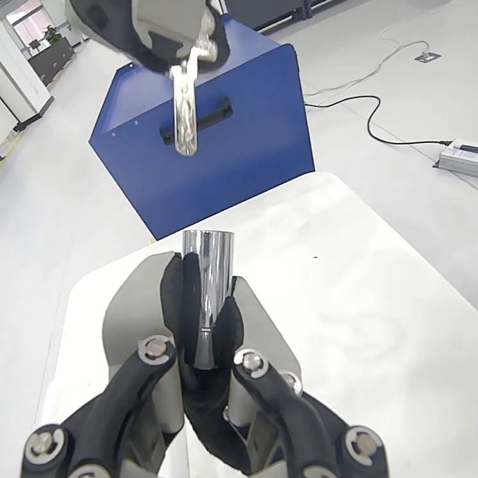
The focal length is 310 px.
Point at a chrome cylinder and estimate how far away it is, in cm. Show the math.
Pixel: (213, 248)
Edges: (208, 231), (208, 368)
Span in the image = 368 - 231 = 137 px
Physical span ≈ 4.8 cm
Depth = focal length * physical span / span in the image = 310 * 4.8 / 137 = 10.9 cm
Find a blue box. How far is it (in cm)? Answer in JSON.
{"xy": [253, 146], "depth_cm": 62.0}
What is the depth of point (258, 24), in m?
3.359
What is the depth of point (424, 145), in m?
1.416
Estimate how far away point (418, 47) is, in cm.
201.8
